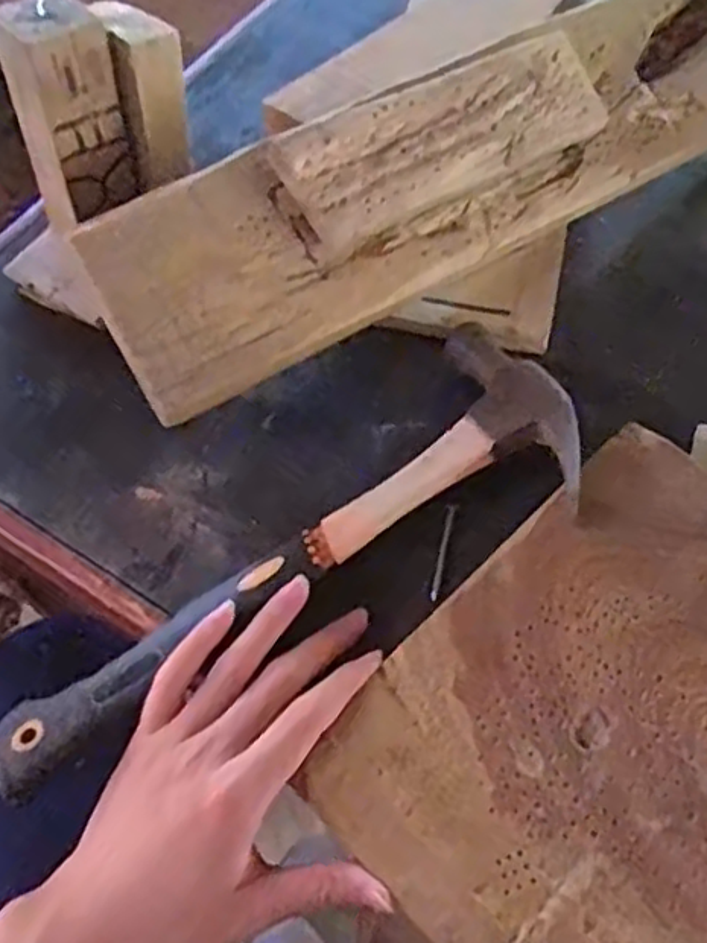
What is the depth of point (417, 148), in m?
0.462
